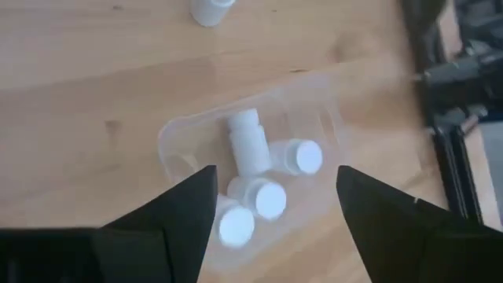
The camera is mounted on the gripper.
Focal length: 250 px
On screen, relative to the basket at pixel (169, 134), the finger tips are lower.
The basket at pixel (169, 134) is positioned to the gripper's left.
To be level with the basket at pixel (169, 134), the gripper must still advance 17.6 cm.
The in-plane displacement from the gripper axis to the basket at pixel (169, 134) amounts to 10.4 cm left and 4.1 cm down.
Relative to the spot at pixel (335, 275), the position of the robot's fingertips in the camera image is higher.
